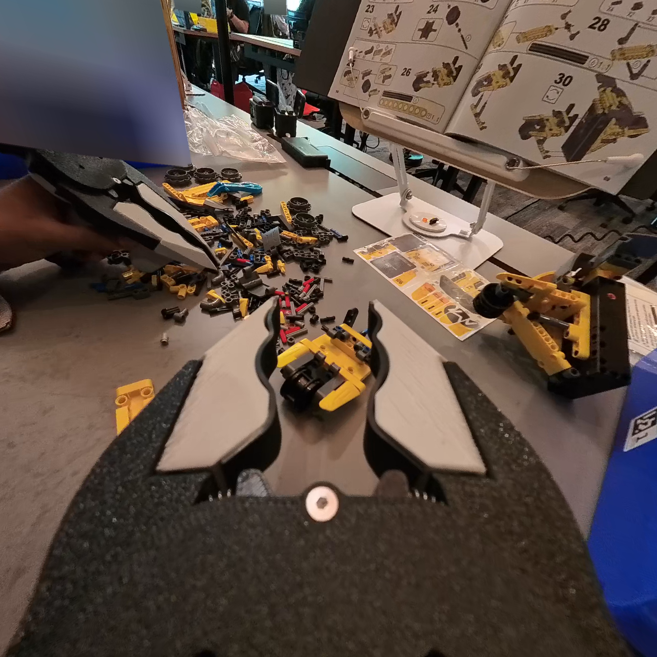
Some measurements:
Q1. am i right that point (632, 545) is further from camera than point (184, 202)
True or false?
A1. False

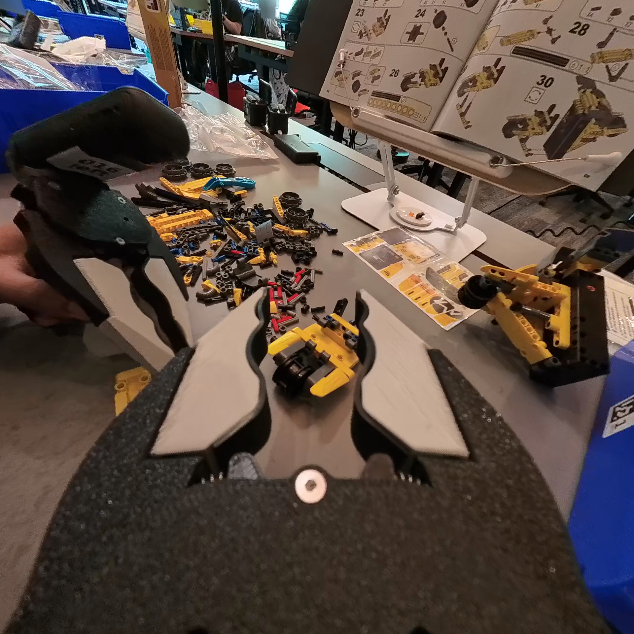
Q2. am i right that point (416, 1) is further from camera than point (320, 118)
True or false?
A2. False

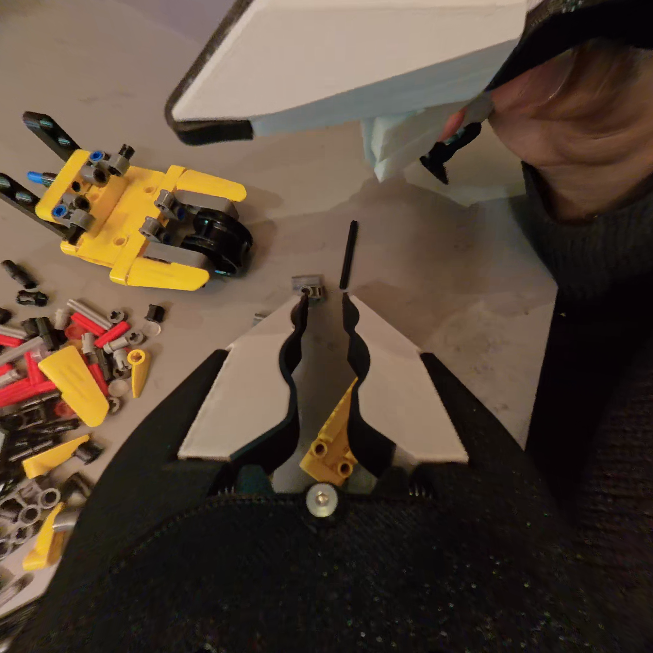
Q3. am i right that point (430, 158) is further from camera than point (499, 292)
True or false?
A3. False

